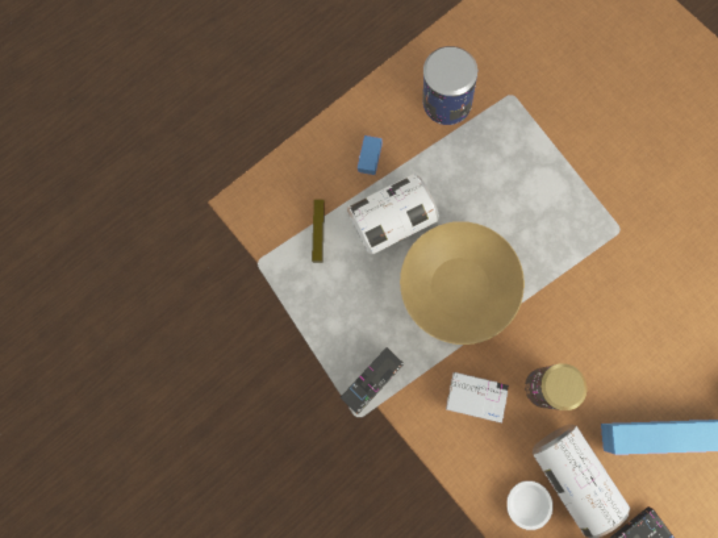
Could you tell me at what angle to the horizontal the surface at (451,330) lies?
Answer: 43°
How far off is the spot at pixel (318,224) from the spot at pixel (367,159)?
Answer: 117 millimetres
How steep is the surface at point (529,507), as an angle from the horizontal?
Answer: 0°
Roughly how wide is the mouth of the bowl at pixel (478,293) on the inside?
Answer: 164 millimetres
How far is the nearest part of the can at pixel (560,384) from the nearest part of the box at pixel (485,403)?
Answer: 24 millimetres
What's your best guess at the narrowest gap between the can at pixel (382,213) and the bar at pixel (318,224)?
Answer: 39 millimetres
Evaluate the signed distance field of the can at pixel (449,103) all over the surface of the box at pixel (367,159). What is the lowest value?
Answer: 80 millimetres
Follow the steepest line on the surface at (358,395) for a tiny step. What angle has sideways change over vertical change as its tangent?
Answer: 90°
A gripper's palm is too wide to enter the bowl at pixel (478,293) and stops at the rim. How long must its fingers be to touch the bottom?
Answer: 44 millimetres
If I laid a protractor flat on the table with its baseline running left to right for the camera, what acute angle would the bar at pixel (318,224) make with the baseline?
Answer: 89°
